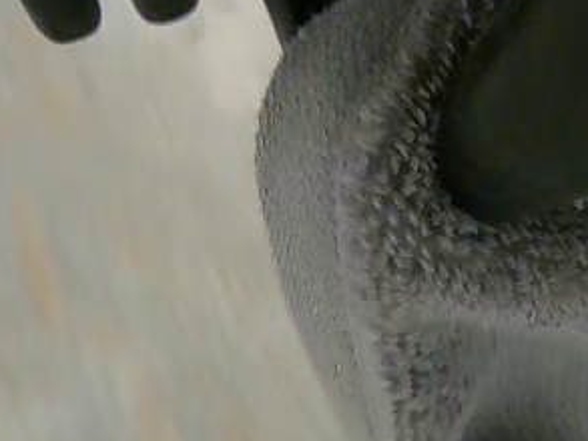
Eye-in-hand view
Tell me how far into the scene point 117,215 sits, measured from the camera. 25.2 inches
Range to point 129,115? 26.4 inches
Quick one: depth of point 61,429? 22.9 inches
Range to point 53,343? 23.8 inches
